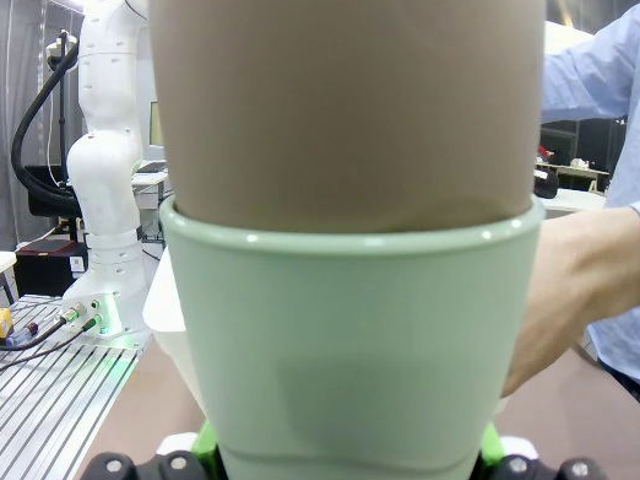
[request] how far away is the spot at (x=3, y=154) from the camera in this shot
[reply] 142.5 inches.
[request] Does the gap between the lens and the spot at (x=530, y=388) exceed 23 inches? Reply YES or NO.
[reply] NO.
[request] In this image, which is closer: the spot at (x=85, y=267) or the spot at (x=383, y=377)?
[reply] The spot at (x=383, y=377).
[request] how far past the spot at (x=81, y=393) is the spot at (x=66, y=23), depth-wise
[reply] 151.0 inches.
